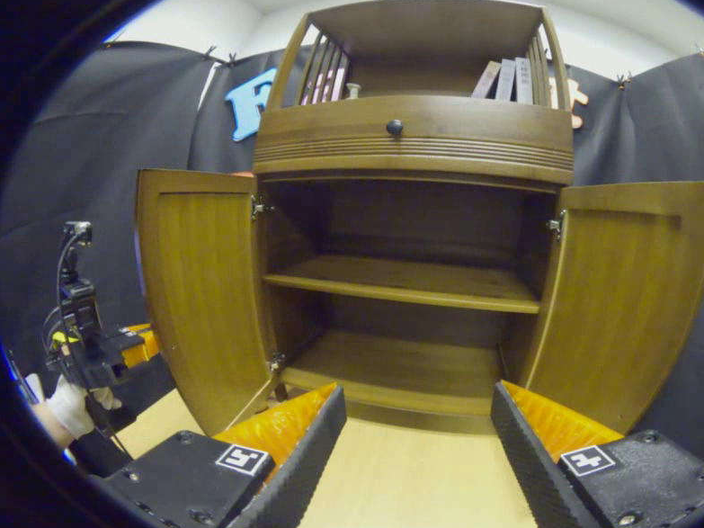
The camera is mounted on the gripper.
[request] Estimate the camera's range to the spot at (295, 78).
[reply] 82.8 cm
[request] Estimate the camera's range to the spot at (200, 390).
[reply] 50.2 cm
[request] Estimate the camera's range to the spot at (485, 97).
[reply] 66.4 cm
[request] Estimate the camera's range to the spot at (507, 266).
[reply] 88.8 cm
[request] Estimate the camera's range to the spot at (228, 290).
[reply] 59.4 cm
